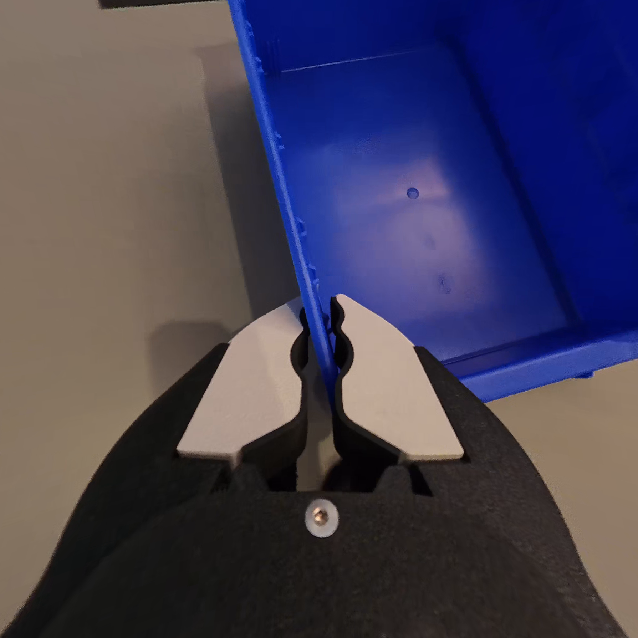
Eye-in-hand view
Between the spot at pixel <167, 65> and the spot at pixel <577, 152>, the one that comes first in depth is the spot at pixel <577, 152>.
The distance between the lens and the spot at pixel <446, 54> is 23.9 centimeters.
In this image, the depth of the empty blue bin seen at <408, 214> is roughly 21.7 centimeters.
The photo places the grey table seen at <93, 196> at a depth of 21.1 centimeters.
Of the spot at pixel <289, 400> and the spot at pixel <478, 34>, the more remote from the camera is the spot at pixel <478, 34>.
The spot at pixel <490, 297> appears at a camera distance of 20.8 centimeters.
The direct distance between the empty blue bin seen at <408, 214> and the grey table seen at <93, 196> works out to 23.3 centimeters.
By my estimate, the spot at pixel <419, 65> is 23.7 centimeters from the camera.
